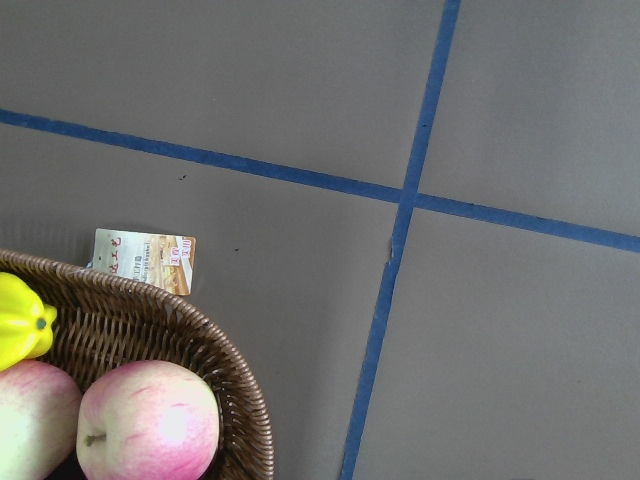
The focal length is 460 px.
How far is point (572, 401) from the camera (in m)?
0.307
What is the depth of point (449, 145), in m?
0.312
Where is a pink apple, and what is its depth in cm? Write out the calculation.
Position in the image: (147, 424)
Opposite edges: (79, 420), (218, 420)
Span in pixels = 218 − 79 = 139 px
Physical span ≈ 7.9 cm
Depth = focal length × physical span ÷ span in pixels = 460 × 7.9 ÷ 139 = 26.1 cm
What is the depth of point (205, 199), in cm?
33.2
